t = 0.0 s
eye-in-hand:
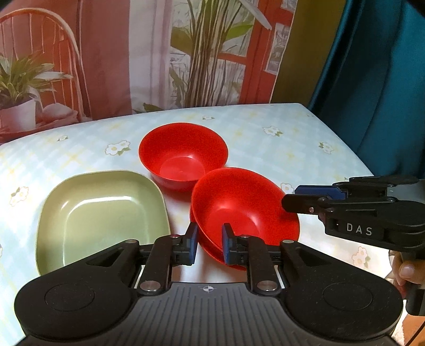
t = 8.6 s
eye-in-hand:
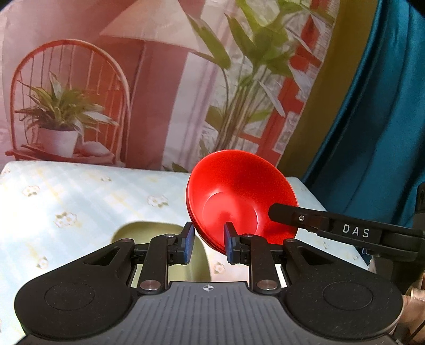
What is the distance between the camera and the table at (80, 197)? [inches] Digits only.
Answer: 12.8
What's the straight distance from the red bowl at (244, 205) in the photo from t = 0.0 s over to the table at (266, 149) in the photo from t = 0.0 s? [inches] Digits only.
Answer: 6.0
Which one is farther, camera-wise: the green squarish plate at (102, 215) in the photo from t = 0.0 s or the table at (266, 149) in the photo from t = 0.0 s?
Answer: table
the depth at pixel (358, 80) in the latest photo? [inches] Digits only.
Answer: 18.2
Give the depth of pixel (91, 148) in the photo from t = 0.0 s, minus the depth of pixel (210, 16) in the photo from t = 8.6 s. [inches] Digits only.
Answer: -2.0
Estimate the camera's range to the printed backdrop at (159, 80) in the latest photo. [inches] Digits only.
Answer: 15.8
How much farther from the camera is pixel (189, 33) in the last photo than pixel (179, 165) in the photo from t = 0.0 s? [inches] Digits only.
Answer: 3.2
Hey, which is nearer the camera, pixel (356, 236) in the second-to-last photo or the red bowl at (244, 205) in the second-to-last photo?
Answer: pixel (356, 236) in the second-to-last photo
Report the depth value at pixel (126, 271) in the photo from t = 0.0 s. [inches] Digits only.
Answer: 2.8
